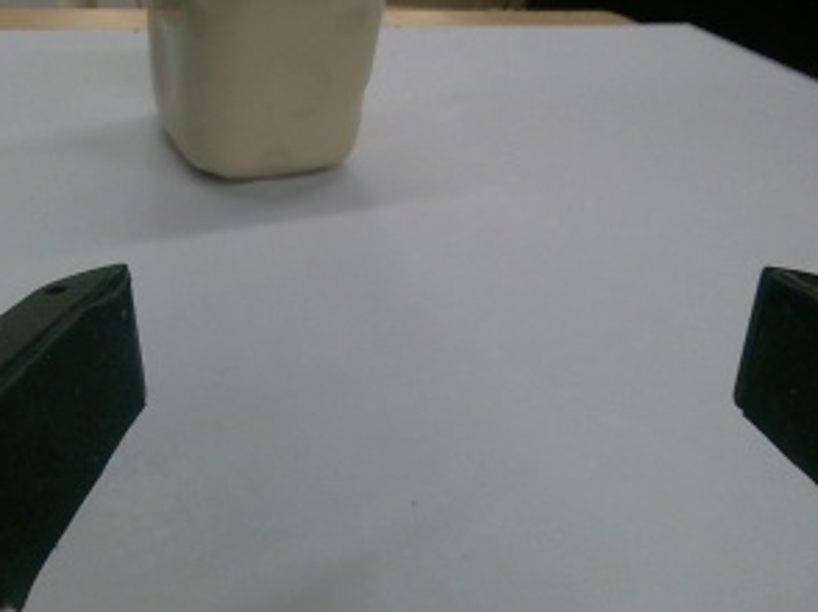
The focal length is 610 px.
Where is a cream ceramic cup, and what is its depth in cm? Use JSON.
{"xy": [265, 9], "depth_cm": 21.4}
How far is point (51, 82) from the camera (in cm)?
31.2
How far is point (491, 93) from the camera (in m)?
0.41
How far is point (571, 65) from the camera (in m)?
0.49
